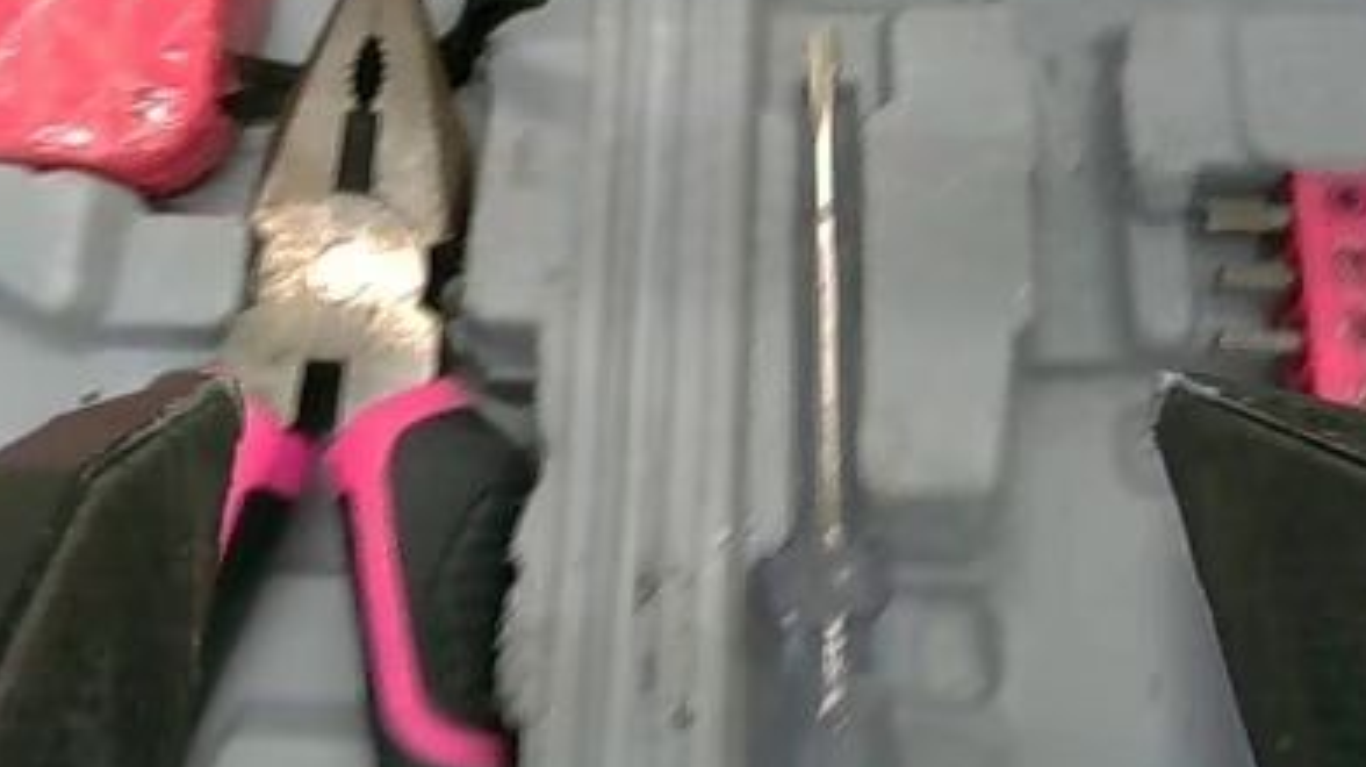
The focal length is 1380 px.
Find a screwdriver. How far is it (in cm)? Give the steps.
Position in the image: (824, 580)
Edges: (768, 578), (879, 574)
Size in the image = √((879 - 768)² + (578 - 574)²) = 111 px
Actual size ≈ 1.3 cm
Distance from the camera = focal length × actual size / size in the image = 1380 × 1.3 / 111 = 16.2 cm
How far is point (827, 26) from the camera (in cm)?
17.3
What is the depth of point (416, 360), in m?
0.159
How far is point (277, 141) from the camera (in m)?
0.174
